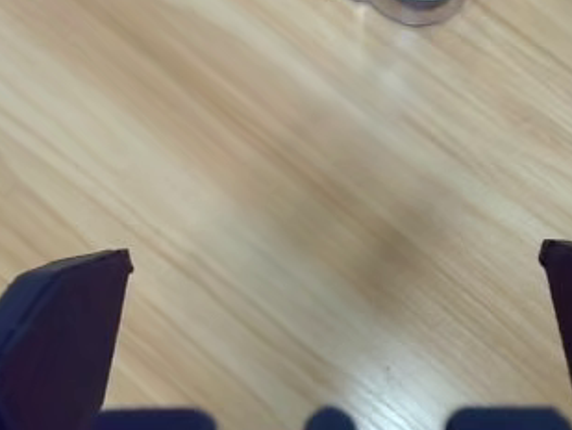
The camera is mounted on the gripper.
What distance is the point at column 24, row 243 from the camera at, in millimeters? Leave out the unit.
321

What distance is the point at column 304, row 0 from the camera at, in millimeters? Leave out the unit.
342

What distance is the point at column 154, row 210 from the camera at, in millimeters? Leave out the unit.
320

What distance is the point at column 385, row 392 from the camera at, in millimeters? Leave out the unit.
287

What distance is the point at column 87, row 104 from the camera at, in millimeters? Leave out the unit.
337

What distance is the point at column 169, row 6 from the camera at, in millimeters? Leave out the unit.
347

